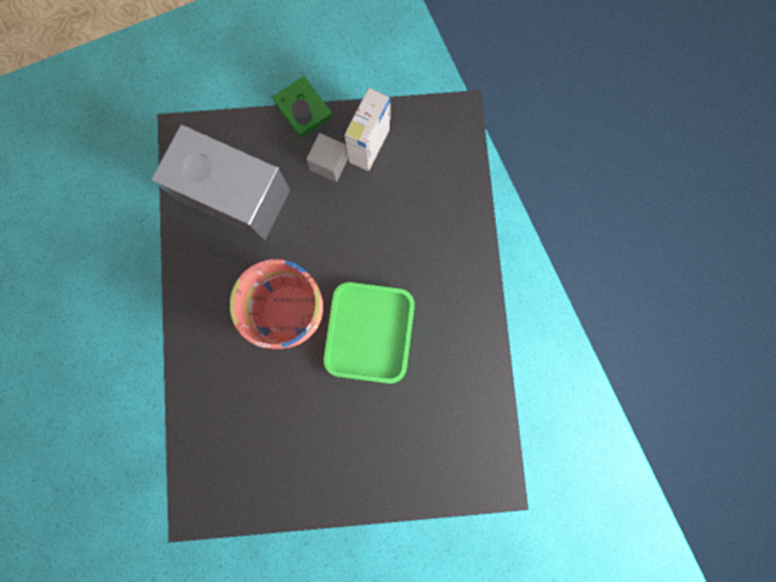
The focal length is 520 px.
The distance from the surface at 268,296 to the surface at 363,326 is 4.9 inches.
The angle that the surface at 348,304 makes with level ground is 0°.
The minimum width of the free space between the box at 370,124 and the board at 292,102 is 1.9 inches.
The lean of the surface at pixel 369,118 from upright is 89°.
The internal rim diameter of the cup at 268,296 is 3.5 inches.
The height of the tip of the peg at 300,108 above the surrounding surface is 0.9 inches.
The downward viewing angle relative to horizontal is 82°.
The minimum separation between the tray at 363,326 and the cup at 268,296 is 0.5 inches.
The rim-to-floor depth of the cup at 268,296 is 3.3 inches.
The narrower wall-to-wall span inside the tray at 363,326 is 3.6 inches.
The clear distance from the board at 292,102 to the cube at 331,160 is 1.0 inches.
